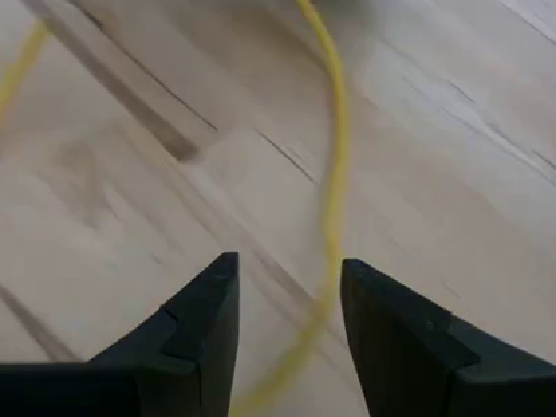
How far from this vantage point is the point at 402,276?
0.158 metres

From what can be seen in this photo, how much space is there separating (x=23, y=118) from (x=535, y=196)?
0.680ft

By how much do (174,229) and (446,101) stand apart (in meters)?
0.141

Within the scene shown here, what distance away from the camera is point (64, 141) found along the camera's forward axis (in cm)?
14.8

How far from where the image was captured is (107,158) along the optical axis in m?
0.149

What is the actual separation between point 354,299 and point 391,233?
7.6cm

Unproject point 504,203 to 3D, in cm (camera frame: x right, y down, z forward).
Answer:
(9.4, -0.2, 18.5)

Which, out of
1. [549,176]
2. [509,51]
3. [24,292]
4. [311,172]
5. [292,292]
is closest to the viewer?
[24,292]

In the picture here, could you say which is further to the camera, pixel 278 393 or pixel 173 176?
pixel 173 176

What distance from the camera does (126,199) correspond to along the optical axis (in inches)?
5.69

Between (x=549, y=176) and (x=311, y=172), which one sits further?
(x=549, y=176)

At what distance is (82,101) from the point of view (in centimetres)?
15.7

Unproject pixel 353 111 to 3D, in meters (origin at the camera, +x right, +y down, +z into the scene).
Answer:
(0.032, -0.042, 0.188)

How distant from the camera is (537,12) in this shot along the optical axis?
0.853ft

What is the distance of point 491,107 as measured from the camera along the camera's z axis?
0.692ft

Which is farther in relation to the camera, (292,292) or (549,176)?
(549,176)

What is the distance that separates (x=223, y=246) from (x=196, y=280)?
5.9 centimetres

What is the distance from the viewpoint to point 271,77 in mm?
185

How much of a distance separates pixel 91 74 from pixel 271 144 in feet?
0.247

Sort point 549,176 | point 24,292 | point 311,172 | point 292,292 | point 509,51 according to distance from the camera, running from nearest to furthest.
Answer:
point 24,292 → point 292,292 → point 311,172 → point 549,176 → point 509,51

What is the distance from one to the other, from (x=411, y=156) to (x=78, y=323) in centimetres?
14.1

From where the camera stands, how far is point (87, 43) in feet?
0.556

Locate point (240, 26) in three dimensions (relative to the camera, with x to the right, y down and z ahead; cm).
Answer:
(-1.7, -8.3, 19.5)
